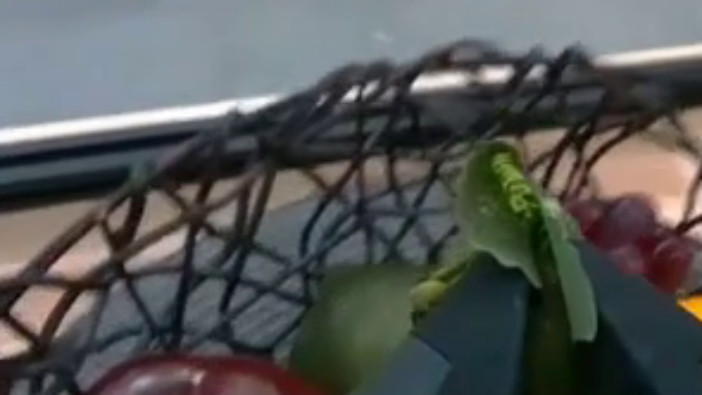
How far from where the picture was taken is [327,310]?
0.239 metres

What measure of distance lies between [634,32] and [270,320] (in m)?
1.533

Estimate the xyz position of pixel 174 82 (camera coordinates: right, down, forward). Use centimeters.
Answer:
(-31.0, -21.1, 144.2)

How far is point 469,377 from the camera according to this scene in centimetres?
6.6

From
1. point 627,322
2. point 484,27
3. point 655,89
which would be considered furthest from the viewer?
point 484,27

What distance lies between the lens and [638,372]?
0.215 feet

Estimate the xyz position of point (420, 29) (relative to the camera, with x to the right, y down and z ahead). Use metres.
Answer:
(0.144, -0.343, 1.557)

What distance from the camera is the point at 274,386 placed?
198 mm

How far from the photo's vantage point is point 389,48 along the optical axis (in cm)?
152.0

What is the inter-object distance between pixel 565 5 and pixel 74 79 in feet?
3.260

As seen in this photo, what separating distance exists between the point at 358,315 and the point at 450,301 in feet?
0.486

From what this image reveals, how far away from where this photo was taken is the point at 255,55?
1.493m

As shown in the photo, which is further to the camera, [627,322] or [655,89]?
[655,89]

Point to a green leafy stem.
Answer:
(512,208)

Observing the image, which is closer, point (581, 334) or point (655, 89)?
point (581, 334)

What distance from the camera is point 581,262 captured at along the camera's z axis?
0.094 meters

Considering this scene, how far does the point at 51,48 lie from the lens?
57.98 inches

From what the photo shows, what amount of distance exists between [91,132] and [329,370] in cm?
16.0
